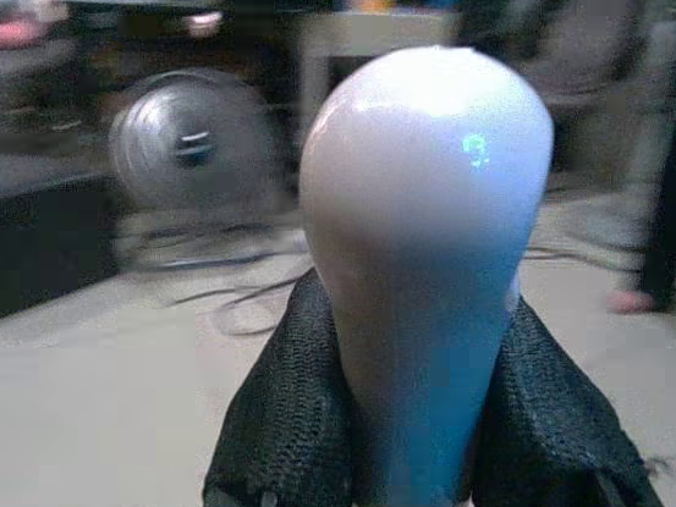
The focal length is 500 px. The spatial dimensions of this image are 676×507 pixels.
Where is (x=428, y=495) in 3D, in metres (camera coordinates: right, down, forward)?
(0.013, 0.034, 0.069)

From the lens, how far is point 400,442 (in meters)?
0.06

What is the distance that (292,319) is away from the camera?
70mm

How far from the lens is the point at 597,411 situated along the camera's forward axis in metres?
0.06

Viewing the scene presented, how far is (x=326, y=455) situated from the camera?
5.7 centimetres

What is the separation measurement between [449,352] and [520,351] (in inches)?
0.58

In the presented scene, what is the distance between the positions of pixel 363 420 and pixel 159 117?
123.6 cm

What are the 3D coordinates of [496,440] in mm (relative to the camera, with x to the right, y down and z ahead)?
(20, 24, 63)

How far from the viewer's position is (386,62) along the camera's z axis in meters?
0.06

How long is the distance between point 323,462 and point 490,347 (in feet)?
0.08

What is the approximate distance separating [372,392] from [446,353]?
0.01m

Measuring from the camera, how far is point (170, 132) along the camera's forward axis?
3.845ft

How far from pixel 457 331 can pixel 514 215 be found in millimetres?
15

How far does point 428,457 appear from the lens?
6.4 cm

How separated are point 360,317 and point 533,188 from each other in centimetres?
2.6

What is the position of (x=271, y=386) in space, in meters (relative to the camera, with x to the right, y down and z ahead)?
(-0.008, 0.017, 0.062)

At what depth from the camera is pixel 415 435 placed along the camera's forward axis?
6.2cm

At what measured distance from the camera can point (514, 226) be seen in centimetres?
5.7
